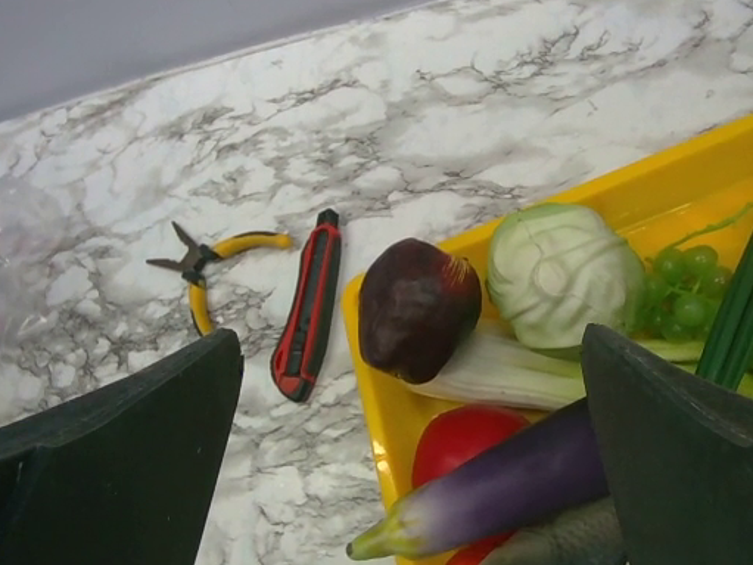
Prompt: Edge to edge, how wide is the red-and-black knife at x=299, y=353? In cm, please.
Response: 3.3

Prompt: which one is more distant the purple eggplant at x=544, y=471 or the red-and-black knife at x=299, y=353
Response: red-and-black knife

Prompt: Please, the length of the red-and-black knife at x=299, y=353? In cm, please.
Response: 15.4

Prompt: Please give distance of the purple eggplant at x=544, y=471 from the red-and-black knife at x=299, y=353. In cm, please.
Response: 22.9

